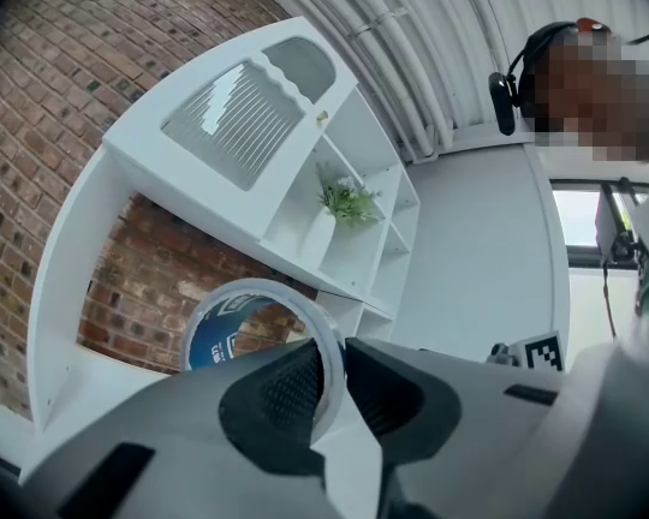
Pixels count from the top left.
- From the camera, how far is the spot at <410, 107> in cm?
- It's about 91.5 centimetres away.
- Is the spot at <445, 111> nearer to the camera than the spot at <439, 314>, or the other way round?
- The spot at <439, 314> is closest.
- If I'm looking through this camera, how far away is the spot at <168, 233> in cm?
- Estimated at 45.2 centimetres.
